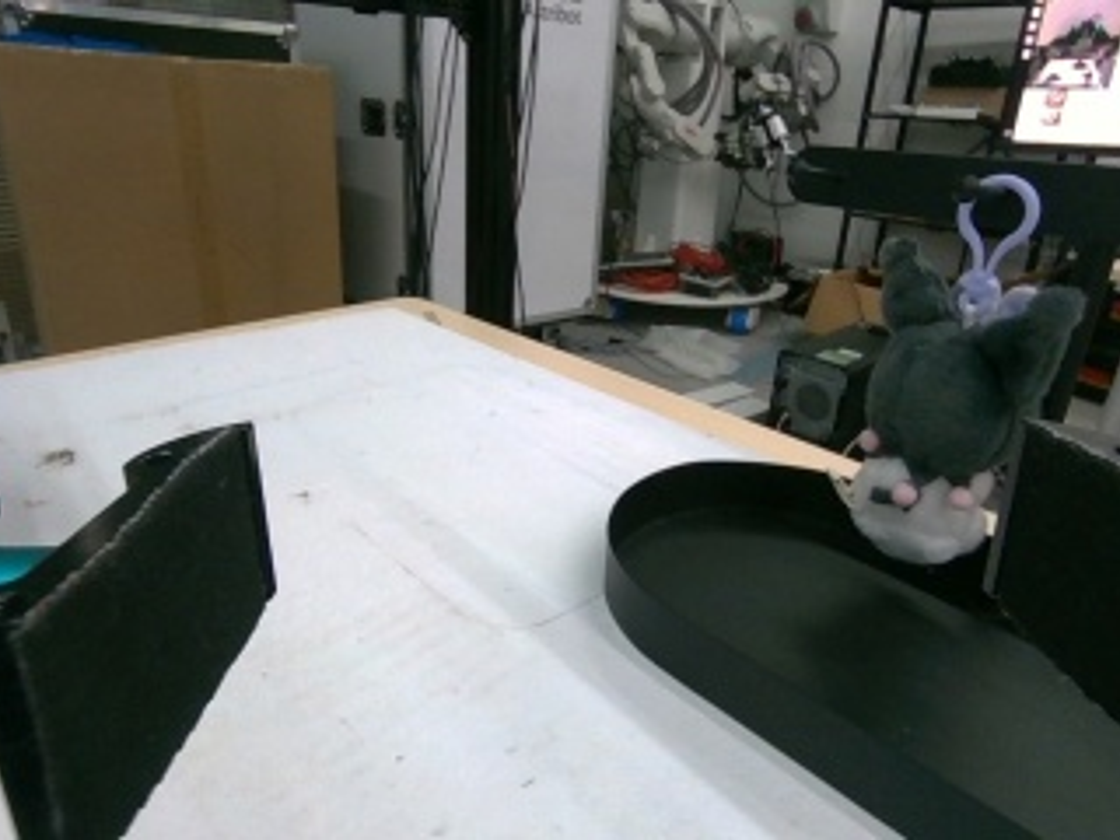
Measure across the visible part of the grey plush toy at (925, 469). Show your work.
Physical size ≈ 10.0 cm
Edges: (900, 557), (968, 326)
Size in pixels = √((968 − 900)² + (557 − 326)²) = 241 px
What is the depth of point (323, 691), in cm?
28.4
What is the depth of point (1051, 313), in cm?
25.1
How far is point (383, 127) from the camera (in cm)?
227.7
